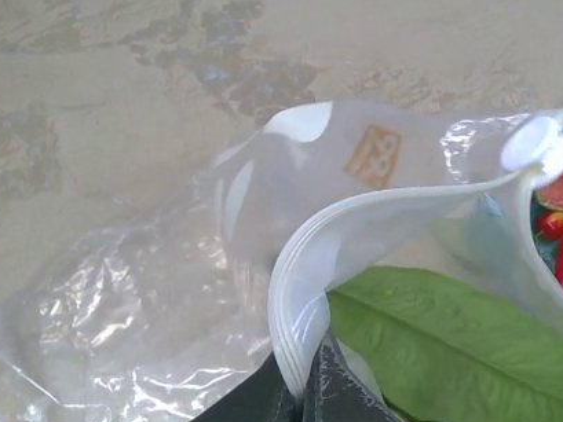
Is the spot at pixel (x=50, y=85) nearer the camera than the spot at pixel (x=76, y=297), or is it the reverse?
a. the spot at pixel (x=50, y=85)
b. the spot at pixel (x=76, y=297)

b. the spot at pixel (x=76, y=297)

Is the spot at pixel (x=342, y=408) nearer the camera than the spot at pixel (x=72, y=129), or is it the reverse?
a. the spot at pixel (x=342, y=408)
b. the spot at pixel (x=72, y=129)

a. the spot at pixel (x=342, y=408)

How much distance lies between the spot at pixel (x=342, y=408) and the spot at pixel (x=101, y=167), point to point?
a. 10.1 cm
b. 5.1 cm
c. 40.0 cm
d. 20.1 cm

c. 40.0 cm

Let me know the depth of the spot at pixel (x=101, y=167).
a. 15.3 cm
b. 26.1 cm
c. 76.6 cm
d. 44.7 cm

d. 44.7 cm

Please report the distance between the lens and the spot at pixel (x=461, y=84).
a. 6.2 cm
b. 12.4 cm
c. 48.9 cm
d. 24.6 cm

c. 48.9 cm

